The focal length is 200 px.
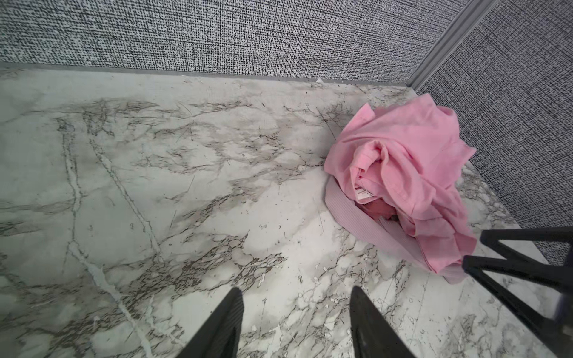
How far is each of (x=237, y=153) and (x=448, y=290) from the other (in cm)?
38.1

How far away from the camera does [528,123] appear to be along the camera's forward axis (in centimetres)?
46.6

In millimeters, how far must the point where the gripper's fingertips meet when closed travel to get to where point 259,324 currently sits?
150

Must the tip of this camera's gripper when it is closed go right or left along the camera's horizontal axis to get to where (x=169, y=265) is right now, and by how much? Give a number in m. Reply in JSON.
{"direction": "left", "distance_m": 0.130}

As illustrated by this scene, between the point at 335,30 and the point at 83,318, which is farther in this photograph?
the point at 335,30

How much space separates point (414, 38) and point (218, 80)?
0.512m

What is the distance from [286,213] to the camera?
0.921 feet

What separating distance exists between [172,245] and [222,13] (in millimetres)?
343

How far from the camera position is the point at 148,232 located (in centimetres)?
21.6

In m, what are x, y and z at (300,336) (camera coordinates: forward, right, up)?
(0.218, 0.007, -0.155)

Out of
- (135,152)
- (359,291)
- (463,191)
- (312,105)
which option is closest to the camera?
(359,291)

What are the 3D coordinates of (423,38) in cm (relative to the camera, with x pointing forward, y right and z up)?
(53.6, 34.5, 36.5)

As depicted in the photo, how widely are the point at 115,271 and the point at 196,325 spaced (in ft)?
0.303

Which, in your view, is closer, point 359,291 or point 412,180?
point 359,291

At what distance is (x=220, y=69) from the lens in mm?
391

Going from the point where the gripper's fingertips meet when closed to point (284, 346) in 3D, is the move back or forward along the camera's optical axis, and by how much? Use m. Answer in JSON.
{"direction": "forward", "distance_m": 0.114}

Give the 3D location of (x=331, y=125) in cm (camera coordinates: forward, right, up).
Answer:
(40.2, 7.4, 11.0)

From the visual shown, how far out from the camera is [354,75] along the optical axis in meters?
0.542

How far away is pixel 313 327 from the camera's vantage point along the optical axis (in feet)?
0.739

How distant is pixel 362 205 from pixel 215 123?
253 mm

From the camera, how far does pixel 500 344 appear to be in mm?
295

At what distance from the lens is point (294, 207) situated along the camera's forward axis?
0.289 metres

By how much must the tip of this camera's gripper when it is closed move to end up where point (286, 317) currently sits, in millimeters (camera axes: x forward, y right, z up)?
(127, -9, -87)

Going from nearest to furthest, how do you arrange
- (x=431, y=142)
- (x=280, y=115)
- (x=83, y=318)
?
(x=83, y=318) < (x=431, y=142) < (x=280, y=115)

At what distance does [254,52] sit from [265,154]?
0.217 metres

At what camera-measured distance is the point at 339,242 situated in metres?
0.287
